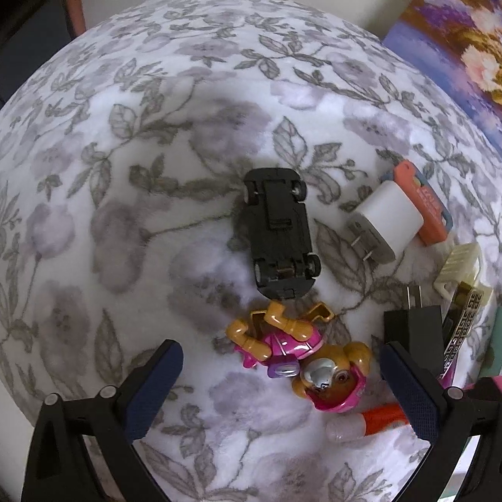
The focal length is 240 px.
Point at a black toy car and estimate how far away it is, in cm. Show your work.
Location: (287, 267)
Endpoints: (269, 167), (292, 298)
Size in pixels = √((292 − 269)² + (298 − 167)²) = 133 px
Actual size ≈ 7.4 cm
Depth = focal length × actual size / size in pixels = 240 × 7.4 / 133 = 13.4 cm
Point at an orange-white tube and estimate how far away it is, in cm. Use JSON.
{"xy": [343, 428], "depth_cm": 13.0}
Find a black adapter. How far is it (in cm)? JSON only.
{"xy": [415, 326], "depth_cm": 12.9}
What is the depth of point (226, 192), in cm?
14.4
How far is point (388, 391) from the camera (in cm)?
14.8
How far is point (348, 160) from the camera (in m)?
0.166
